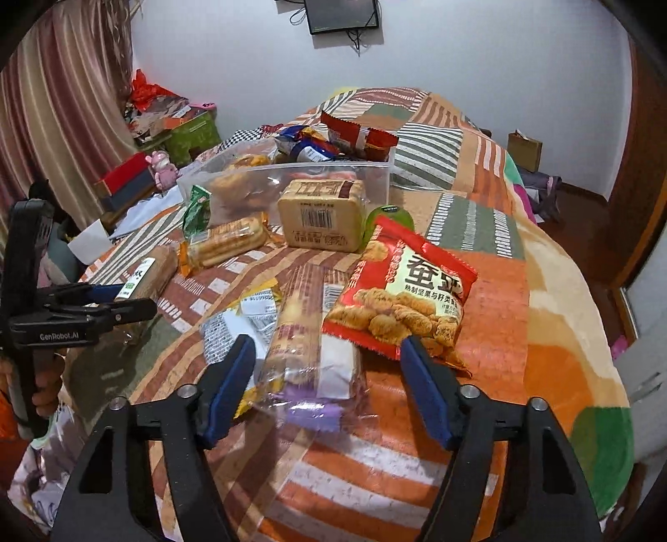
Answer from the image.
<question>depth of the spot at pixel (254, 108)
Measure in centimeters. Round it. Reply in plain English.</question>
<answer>Seen from the camera, the spot at pixel (254, 108) lies at a depth of 146 centimeters.</answer>
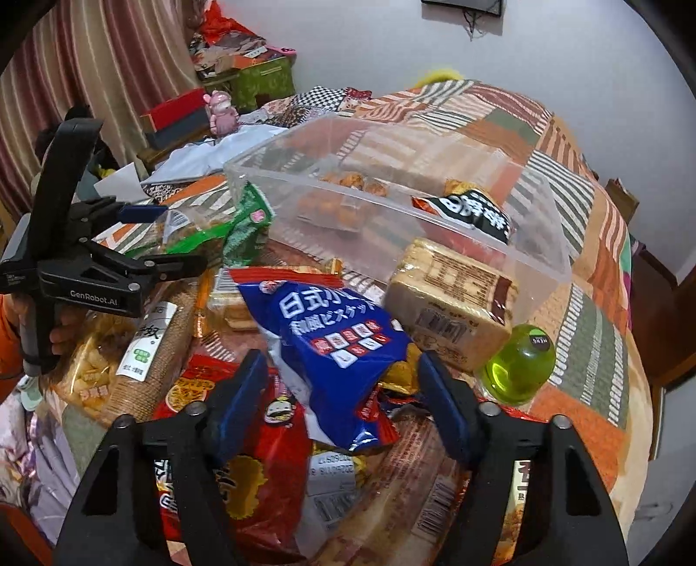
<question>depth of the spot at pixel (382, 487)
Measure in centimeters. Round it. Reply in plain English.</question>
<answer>Seen from the camera, the spot at pixel (382, 487) lies at a depth of 9 centimeters.</answer>
